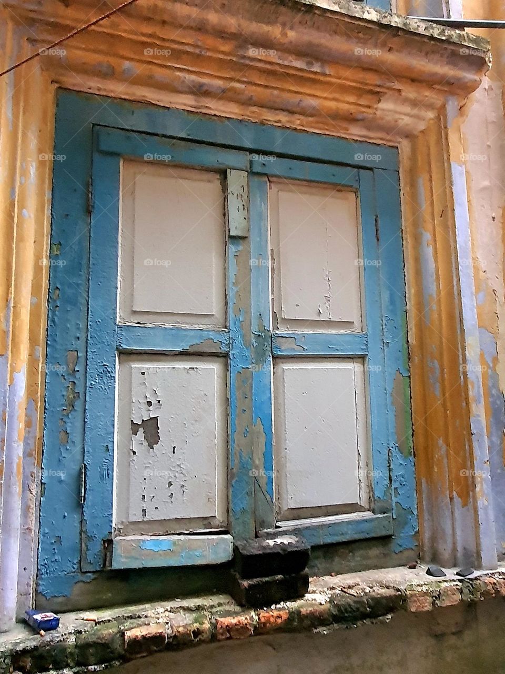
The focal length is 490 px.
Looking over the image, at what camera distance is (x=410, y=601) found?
62.2 inches

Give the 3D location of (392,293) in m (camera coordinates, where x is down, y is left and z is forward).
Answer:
(-0.18, -0.57, 1.97)

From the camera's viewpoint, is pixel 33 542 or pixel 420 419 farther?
pixel 420 419

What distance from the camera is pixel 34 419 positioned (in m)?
1.47

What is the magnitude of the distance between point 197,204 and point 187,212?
0.05 meters

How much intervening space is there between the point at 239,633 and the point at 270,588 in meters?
0.15

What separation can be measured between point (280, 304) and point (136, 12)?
3.47 feet

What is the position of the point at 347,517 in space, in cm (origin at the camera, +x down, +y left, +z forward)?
(66, -35, 177)

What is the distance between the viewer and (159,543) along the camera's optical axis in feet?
4.99

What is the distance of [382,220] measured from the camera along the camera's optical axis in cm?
200

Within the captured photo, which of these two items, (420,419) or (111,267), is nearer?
(111,267)

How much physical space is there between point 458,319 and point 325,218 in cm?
65

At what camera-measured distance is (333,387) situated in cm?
183

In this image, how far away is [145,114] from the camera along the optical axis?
67.6 inches

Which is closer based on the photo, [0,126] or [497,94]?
[0,126]

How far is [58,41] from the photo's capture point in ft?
4.77

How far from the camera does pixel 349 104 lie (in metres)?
1.92

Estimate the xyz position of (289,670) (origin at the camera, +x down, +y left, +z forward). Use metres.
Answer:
(1.03, -0.11, 1.51)

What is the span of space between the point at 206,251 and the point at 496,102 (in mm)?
1491

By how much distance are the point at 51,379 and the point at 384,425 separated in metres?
1.20

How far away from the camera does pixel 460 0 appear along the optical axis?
210 cm

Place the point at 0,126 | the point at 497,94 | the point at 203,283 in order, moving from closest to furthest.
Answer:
the point at 0,126, the point at 203,283, the point at 497,94

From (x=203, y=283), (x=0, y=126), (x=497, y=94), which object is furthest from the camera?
(x=497, y=94)
